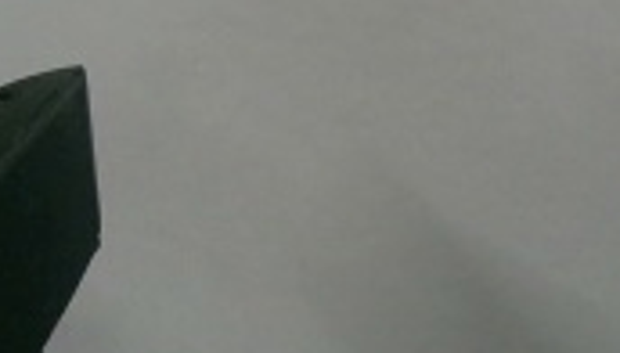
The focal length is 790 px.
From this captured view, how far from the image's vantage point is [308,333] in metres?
0.14

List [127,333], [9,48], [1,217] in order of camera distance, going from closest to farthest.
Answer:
1. [1,217]
2. [127,333]
3. [9,48]

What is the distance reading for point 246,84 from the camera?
0.508 feet

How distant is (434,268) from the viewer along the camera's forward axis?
0.459 ft

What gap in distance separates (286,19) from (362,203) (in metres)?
0.04

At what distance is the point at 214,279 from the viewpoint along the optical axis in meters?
0.14

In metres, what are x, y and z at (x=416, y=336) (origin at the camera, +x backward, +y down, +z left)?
(-0.136, 0.027, -0.018)

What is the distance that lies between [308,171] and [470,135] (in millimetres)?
32

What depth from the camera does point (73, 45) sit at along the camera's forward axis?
15.9 centimetres

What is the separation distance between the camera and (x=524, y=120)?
0.492 feet

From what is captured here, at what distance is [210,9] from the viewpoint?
0.530 ft

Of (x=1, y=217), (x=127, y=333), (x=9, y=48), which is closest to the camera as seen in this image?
(x=1, y=217)

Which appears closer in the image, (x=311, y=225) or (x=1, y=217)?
(x=1, y=217)

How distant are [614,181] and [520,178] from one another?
1.7 centimetres

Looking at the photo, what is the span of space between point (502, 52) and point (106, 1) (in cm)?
8.3

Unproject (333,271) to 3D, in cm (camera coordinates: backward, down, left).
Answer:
(-14.0, 1.6, -0.4)

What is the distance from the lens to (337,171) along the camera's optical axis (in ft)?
0.48

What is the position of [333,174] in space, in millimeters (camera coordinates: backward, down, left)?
(-147, -1, -4)

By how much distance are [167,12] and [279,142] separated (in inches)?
1.51

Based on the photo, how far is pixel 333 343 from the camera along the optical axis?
13.6 centimetres

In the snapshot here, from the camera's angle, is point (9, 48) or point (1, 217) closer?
point (1, 217)
